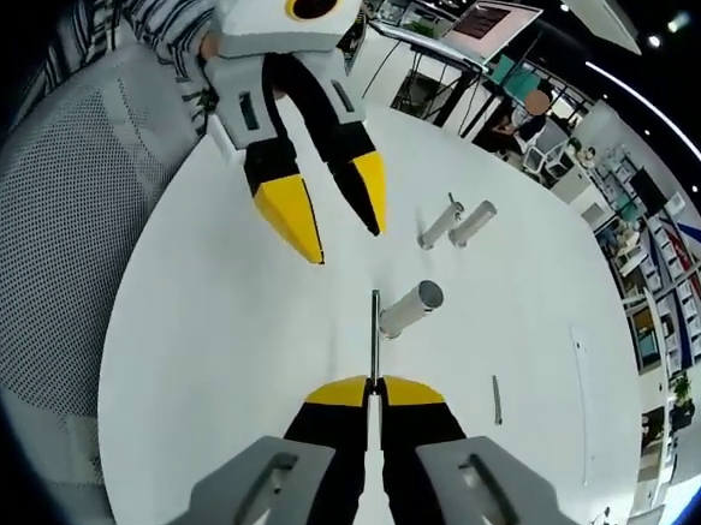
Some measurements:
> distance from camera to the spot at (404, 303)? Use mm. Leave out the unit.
164
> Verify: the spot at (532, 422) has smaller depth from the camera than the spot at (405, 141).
yep
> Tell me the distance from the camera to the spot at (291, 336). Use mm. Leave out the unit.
173
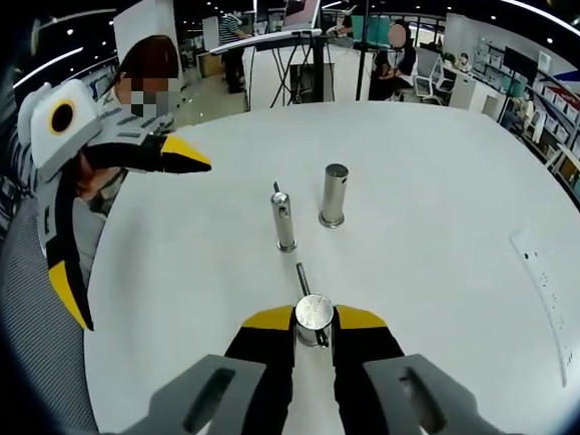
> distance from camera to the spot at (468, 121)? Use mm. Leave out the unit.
425
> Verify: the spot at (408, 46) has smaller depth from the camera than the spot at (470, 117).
nope
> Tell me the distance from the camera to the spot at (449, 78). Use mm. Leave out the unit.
1970
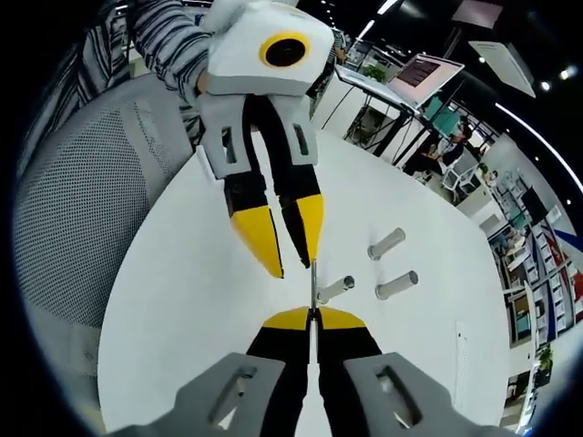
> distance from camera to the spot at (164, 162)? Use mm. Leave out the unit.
225
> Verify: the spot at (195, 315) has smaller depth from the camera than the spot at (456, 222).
yep
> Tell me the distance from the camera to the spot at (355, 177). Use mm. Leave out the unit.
394
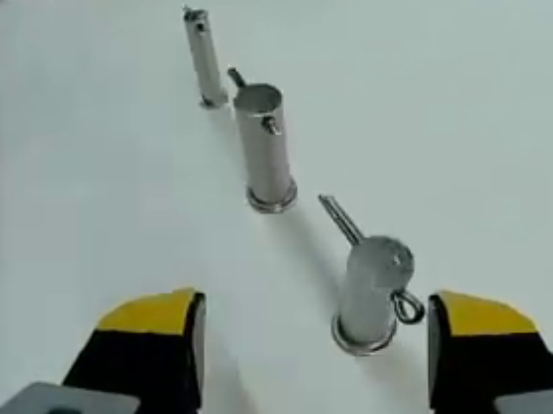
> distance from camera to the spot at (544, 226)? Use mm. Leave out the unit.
190
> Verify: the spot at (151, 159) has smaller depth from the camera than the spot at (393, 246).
nope
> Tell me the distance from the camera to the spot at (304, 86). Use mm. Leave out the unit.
265
